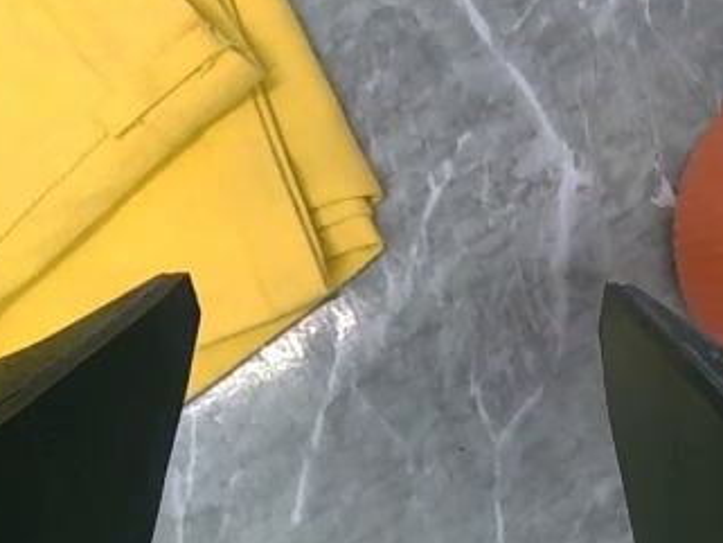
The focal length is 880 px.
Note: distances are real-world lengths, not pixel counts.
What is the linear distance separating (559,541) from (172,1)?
10.06 inches

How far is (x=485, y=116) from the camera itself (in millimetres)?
360

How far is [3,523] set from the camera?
90 millimetres

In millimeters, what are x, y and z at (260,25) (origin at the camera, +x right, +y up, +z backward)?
(-40, 99, -351)

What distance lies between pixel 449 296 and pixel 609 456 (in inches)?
3.52

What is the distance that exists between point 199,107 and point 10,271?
0.09 m

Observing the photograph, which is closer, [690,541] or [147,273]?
[690,541]

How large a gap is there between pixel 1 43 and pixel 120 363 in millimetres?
257

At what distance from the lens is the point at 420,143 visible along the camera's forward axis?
360 mm

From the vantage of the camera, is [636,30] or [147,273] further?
[636,30]

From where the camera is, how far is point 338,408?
0.35 m

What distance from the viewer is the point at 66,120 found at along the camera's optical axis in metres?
0.33

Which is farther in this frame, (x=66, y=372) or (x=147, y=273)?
(x=147, y=273)

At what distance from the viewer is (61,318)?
0.34 m

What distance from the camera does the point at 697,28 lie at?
35.9cm

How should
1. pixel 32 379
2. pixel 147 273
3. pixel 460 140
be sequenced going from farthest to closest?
pixel 460 140, pixel 147 273, pixel 32 379

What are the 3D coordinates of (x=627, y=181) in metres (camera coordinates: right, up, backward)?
(0.110, 0.037, -0.356)

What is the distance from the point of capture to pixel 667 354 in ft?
0.36

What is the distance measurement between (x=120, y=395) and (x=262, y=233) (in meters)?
0.22

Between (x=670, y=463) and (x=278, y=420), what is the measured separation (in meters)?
0.26

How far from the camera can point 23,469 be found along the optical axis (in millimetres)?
93

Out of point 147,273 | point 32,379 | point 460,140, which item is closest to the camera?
point 32,379

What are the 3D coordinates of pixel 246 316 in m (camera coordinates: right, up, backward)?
(-0.042, -0.016, -0.332)
